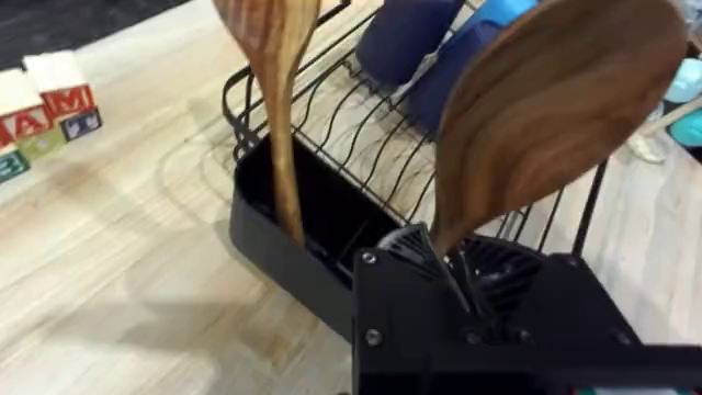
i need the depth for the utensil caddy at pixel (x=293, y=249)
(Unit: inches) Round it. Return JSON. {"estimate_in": 9}
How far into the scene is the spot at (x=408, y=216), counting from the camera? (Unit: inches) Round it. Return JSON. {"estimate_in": 16}
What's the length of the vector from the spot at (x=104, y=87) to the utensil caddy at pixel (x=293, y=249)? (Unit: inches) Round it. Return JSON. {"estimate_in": 10}
